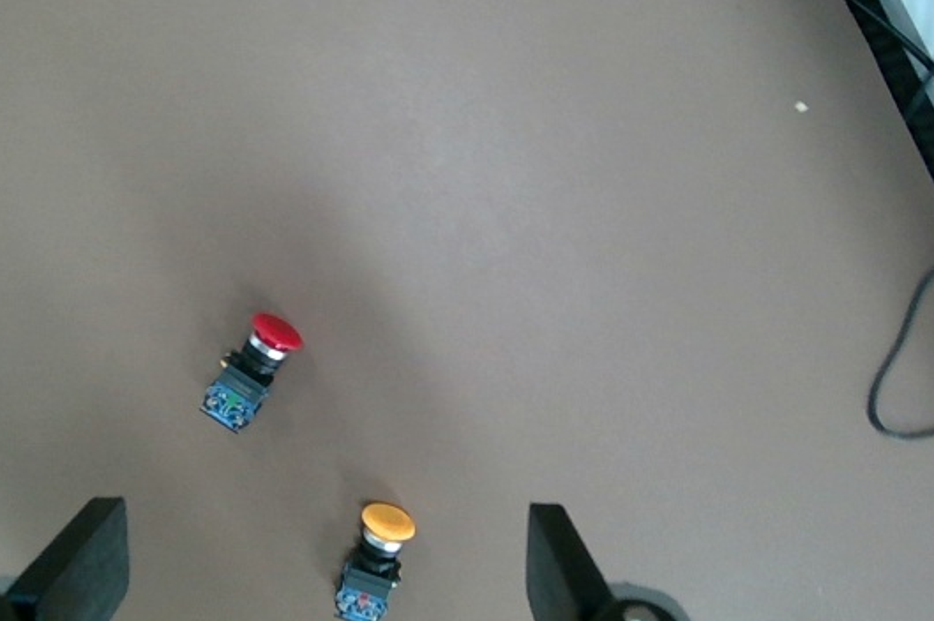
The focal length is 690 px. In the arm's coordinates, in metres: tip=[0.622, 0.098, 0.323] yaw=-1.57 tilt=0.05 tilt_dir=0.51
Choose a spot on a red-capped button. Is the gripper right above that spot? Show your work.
Red-capped button: at (274, 330)
Where the gripper would land: (369, 320)
Error right in the image ~ -0.065 m
Error up in the image ~ -0.003 m
Image right, in the arm's axes = (cos(yaw), sin(yaw)) = (cos(-1.57), sin(-1.57)) = (0.001, -1.000)
Image up, in the arm's axes = (-sin(yaw), cos(yaw)) = (1.000, 0.001)
Move = error right * image right + error up * image up = -0.065 * (0.001, -1.000) + (-0.003) * (1.000, 0.001) = (-0.003, 0.065) m
Target = tip + move = (0.622, 0.098) + (-0.003, 0.065) = (0.619, 0.163) m
Distance to move = sqrt((-0.003)**2 + 0.065**2) = 0.065 m
Lined up (within 0.02 m)? 0.065 >= 0.02, so no
